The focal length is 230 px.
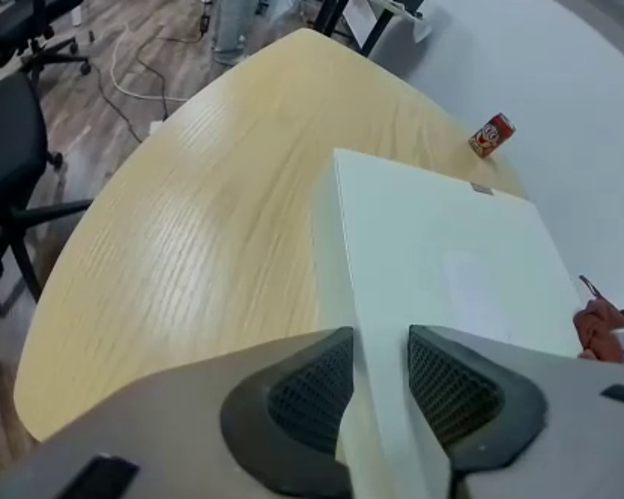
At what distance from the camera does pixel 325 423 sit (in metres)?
0.096

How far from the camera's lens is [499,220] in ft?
0.532

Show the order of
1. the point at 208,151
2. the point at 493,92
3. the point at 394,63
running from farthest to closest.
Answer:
the point at 394,63
the point at 493,92
the point at 208,151

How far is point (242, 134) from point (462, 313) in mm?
225

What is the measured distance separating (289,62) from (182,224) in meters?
0.265

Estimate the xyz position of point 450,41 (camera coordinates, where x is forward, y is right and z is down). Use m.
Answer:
(0.870, 0.769, -1.294)

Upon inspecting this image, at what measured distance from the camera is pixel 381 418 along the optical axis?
10.6 centimetres

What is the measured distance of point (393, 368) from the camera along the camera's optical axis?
0.112 m

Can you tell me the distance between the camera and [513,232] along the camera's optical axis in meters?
0.161

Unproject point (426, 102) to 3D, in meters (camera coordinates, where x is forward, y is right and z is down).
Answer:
(0.355, 0.214, -0.295)

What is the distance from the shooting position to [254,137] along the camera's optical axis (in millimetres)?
196

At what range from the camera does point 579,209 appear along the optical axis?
45.9 centimetres

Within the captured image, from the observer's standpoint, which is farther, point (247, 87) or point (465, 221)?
point (247, 87)

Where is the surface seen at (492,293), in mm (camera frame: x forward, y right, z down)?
(128, 124, 37)

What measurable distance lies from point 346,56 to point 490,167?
366 mm

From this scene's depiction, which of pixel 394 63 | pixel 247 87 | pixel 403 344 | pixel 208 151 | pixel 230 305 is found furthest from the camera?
pixel 394 63

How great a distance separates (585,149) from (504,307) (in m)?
0.978

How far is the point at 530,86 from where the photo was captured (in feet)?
1.758

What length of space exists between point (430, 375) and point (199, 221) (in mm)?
163

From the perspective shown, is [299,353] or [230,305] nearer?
[299,353]

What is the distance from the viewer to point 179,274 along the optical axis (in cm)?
14.1

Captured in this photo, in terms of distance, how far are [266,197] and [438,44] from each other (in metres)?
1.703

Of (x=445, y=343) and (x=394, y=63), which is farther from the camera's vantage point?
(x=394, y=63)
